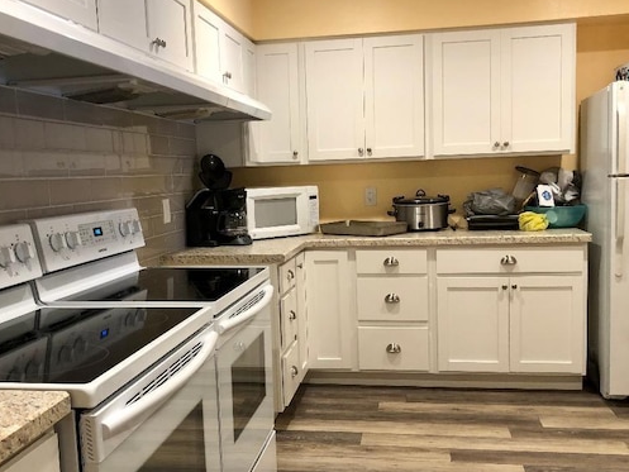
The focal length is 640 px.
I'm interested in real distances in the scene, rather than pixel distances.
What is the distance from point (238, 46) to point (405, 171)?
50.3 inches

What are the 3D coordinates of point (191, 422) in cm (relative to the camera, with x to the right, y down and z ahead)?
(-31, 47, 162)

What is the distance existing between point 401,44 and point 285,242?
133 cm

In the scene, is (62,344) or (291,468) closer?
(62,344)

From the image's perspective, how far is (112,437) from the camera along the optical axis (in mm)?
1181

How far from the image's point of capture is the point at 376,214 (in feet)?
13.4

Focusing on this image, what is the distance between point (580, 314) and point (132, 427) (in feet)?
8.99

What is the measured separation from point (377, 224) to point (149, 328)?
220 centimetres

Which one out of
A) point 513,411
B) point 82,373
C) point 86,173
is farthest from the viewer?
point 513,411

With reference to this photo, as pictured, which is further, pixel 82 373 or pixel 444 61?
pixel 444 61

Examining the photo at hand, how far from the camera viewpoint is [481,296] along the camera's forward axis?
3.43m

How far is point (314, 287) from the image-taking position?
11.7ft

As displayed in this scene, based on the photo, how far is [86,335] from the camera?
1.53m

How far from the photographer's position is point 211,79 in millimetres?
3129

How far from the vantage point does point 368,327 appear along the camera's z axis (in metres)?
3.55

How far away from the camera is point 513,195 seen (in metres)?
3.83

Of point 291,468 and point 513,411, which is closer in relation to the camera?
point 291,468

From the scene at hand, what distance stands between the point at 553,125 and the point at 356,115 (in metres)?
1.10

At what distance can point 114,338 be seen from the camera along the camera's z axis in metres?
1.49

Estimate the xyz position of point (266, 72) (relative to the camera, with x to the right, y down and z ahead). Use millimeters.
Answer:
(-285, -968, 3805)

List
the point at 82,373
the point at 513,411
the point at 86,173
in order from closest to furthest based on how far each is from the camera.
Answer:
the point at 82,373 < the point at 86,173 < the point at 513,411

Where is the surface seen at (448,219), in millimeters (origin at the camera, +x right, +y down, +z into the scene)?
(820, -100, 3899)

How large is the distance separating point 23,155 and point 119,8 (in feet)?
2.01
